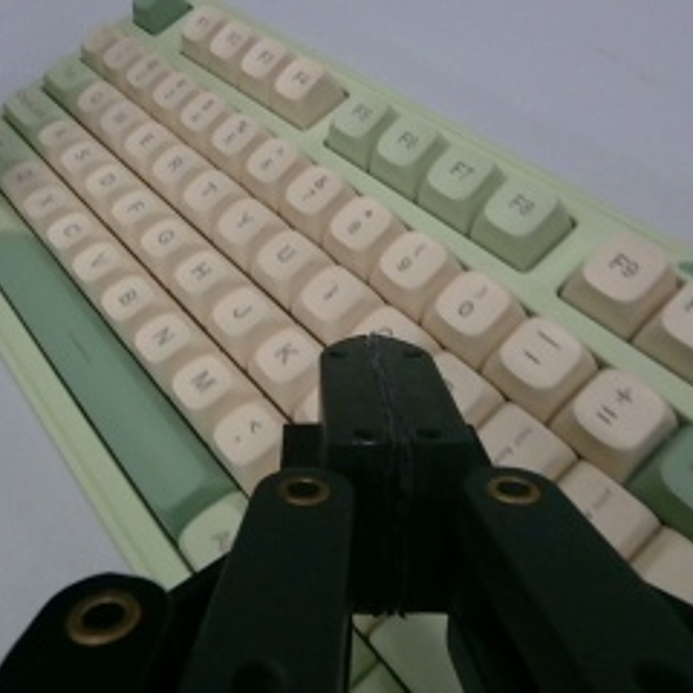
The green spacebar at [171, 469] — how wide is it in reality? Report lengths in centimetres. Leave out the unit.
1.7

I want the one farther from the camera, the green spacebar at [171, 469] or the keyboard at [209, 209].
keyboard

